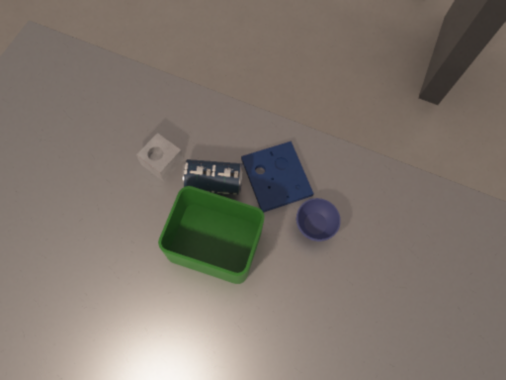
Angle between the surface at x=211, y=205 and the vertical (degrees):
1
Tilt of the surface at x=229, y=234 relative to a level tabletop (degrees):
0
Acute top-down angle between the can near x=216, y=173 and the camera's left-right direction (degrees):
4
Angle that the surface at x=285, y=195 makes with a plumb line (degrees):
89
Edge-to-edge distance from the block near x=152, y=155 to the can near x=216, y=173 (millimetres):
20
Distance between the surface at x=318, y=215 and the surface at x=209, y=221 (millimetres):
231
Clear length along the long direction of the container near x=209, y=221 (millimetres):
161
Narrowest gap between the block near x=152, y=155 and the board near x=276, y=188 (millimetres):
127
